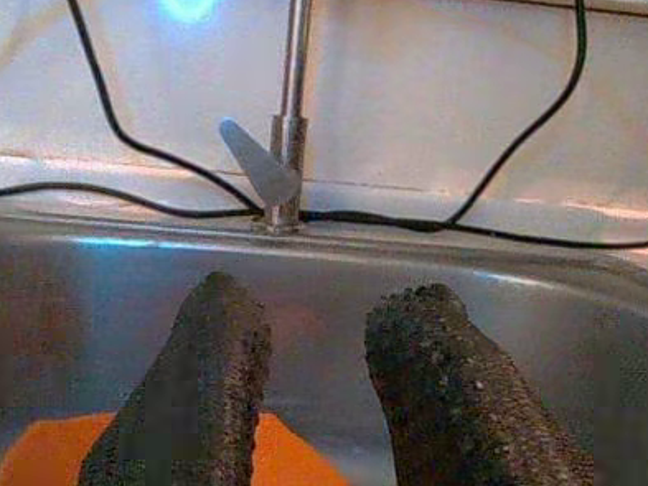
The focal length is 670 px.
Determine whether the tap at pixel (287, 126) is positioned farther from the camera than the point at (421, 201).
no

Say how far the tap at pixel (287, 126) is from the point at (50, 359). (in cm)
23.4 centimetres

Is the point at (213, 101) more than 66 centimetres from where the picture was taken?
no

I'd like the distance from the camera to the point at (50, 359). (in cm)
43.0 centimetres

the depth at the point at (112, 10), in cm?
50.3 centimetres

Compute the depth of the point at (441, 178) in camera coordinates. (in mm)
567 millimetres

